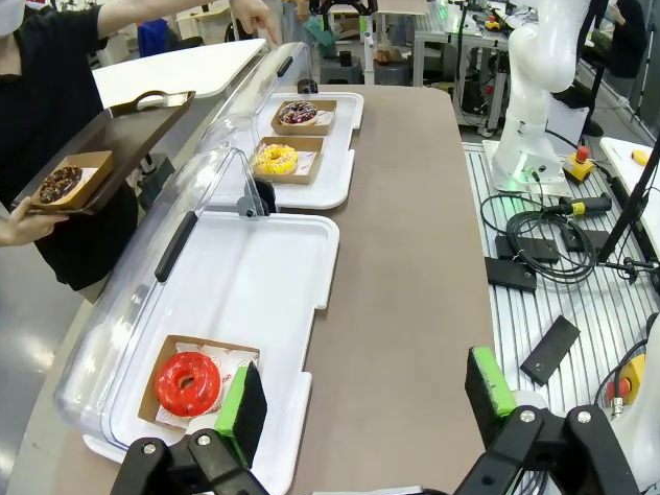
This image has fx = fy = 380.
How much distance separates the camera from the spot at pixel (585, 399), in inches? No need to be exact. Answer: 21
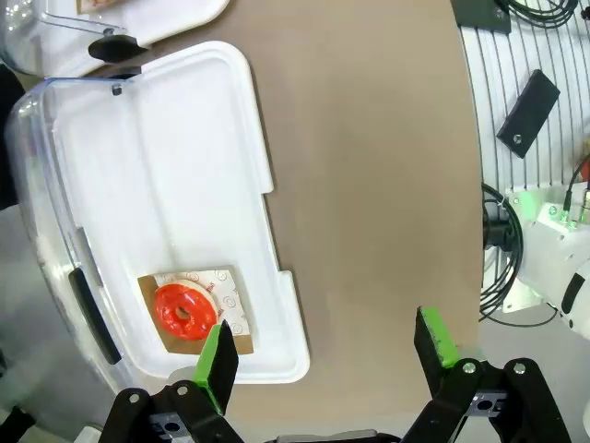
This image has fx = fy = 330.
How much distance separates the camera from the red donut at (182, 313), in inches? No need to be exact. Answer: 17
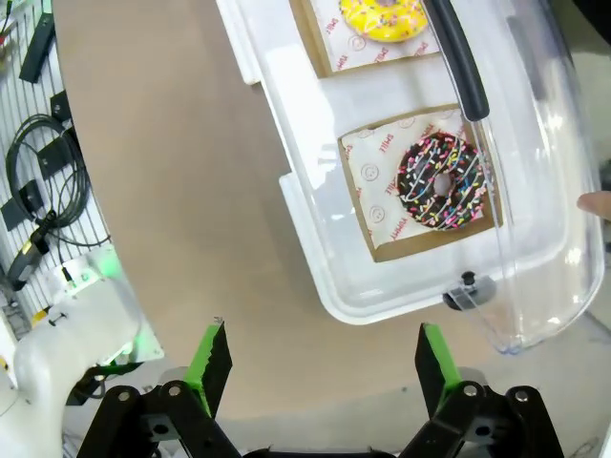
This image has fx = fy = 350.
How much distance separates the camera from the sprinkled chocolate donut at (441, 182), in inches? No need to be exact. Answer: 12
